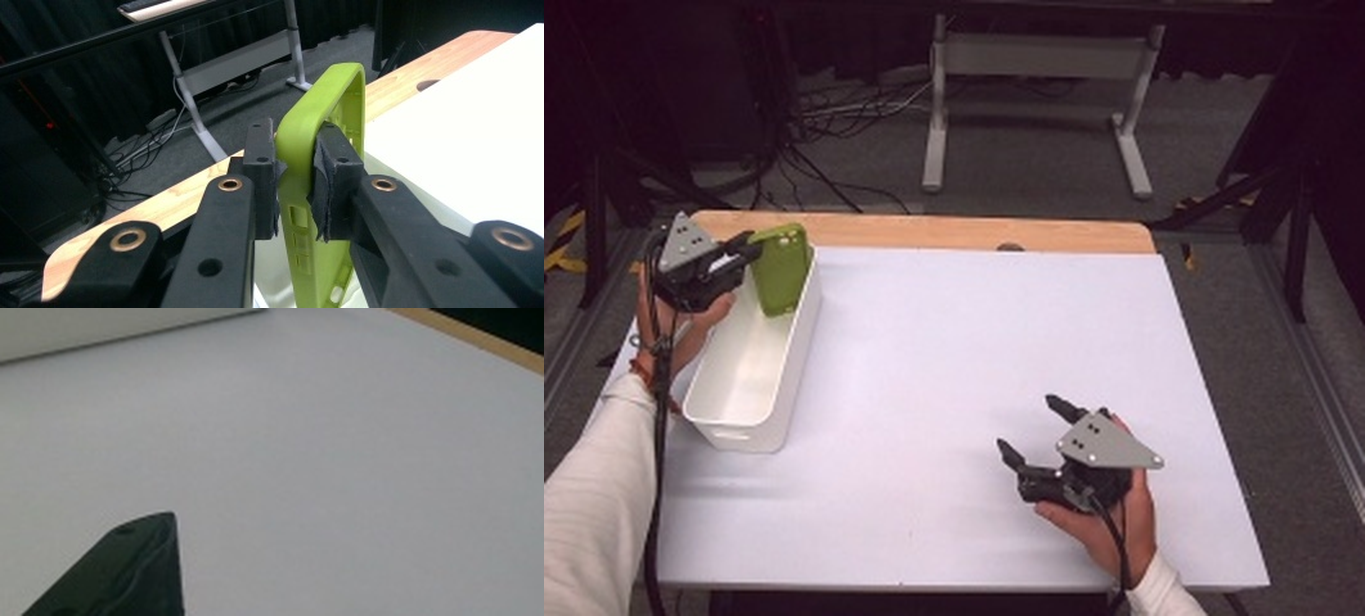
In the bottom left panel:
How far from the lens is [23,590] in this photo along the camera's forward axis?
0.196 m

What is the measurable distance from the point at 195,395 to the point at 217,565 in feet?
0.446

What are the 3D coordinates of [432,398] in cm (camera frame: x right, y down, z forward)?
(10.6, -4.2, 35.0)

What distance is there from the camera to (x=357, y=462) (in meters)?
0.282

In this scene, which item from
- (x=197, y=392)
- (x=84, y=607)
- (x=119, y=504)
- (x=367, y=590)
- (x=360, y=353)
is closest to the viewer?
(x=84, y=607)

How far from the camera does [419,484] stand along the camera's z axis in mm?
270

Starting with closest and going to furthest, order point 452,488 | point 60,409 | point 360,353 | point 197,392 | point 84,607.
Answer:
point 84,607, point 452,488, point 60,409, point 197,392, point 360,353

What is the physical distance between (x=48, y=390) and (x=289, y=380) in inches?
5.51

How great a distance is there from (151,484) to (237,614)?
0.279ft

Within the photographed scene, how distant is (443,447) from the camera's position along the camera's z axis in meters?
0.302

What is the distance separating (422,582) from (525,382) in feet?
0.774

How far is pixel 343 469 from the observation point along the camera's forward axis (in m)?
0.275

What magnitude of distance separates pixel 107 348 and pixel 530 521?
0.902 ft

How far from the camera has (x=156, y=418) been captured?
0.299m

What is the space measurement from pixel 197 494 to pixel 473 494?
0.454ft

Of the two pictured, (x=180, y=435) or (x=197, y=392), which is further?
(x=197, y=392)

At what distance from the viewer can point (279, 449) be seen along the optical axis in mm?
284

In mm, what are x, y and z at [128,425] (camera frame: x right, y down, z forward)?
(-74, -19, 291)

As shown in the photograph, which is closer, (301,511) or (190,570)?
(190,570)

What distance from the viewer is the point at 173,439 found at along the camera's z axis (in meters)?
0.283

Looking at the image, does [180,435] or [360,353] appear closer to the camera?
[180,435]

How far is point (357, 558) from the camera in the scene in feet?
0.731

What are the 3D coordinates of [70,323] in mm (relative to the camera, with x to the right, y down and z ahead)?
(-119, -81, 339)
